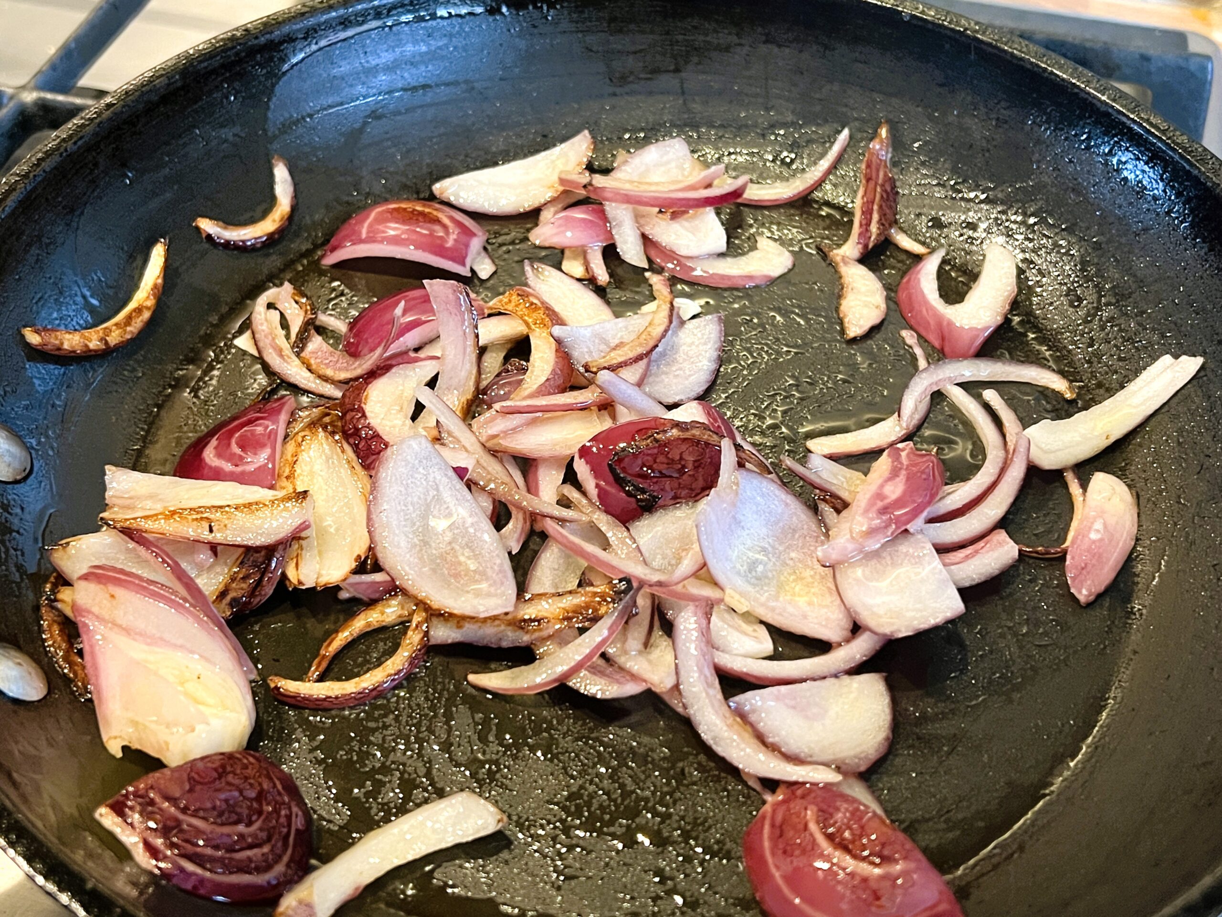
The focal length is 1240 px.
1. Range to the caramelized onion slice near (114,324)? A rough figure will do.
0.29 m.
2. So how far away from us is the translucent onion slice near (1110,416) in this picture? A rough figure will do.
0.29 m.
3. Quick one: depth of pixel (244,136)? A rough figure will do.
0.32 m.
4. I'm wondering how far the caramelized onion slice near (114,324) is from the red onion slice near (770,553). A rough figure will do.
0.16 m.
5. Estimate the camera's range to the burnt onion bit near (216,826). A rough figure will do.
0.22 m.
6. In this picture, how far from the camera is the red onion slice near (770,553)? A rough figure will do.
0.26 m.
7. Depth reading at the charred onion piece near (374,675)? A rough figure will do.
0.25 m.
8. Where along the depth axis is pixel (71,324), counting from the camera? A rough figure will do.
0.29 m.
